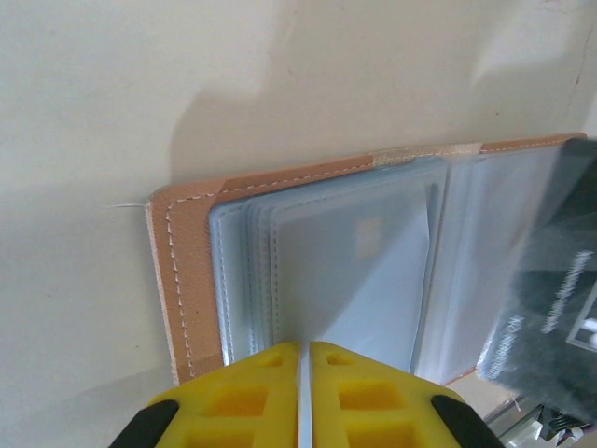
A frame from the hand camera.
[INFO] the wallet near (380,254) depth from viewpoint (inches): 4.0
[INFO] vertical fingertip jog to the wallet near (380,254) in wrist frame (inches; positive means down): -0.8
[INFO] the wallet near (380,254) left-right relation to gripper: right
